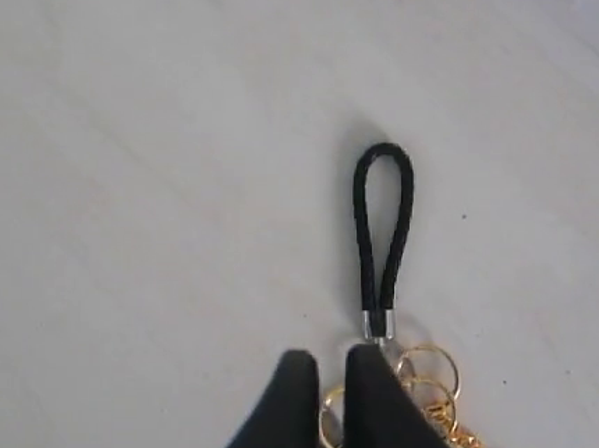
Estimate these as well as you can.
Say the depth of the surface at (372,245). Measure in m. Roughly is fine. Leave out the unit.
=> 0.32
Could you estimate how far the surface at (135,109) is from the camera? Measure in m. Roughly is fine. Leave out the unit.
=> 0.34
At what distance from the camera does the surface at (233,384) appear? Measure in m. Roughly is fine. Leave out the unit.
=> 0.32
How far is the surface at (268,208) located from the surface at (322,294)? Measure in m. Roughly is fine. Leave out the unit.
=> 0.05
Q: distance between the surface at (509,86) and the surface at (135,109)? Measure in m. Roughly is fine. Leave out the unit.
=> 0.18
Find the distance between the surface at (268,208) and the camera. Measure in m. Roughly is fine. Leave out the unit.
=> 0.33
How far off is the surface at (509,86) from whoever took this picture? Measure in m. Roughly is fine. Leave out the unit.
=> 0.32
